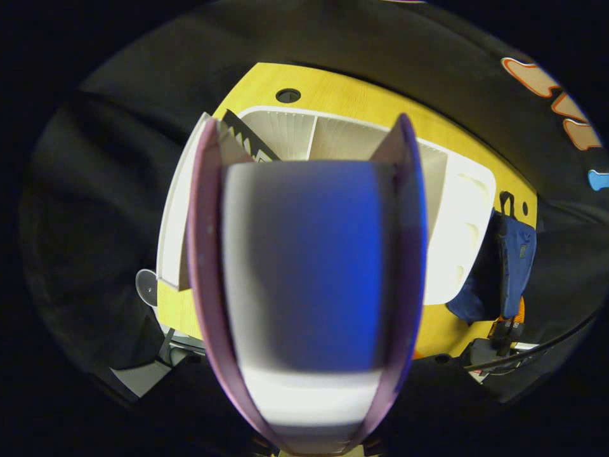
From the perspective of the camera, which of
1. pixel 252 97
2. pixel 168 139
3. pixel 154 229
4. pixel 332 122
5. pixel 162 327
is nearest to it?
pixel 332 122

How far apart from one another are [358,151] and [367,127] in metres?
0.067

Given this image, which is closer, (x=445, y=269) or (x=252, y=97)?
(x=445, y=269)

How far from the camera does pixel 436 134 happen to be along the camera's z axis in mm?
362

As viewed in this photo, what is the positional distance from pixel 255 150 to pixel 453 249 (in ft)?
0.927

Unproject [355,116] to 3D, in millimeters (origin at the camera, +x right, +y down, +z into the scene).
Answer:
(102, -267, 355)

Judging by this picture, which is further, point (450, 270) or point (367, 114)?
point (367, 114)

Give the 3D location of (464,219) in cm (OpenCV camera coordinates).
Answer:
(22.0, -1.5, 21.7)

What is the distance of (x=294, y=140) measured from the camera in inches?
9.58

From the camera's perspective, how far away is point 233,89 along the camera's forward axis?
342 mm

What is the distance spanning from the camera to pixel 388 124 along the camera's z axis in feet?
1.174

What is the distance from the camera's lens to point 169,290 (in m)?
0.322

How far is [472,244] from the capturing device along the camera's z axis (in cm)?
21.7

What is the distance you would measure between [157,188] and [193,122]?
28.0 cm

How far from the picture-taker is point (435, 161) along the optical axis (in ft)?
0.725

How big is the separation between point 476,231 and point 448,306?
0.980 feet

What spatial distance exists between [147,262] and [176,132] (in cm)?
67.3

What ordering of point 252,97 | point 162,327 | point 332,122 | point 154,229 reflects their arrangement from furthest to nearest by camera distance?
point 162,327
point 154,229
point 252,97
point 332,122

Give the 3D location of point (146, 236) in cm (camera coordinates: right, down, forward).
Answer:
(-63.7, 3.1, 63.3)

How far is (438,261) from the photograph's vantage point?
22.4cm

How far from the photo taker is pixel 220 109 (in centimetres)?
33.9

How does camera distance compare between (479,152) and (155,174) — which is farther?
(155,174)

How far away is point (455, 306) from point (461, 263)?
0.277 metres
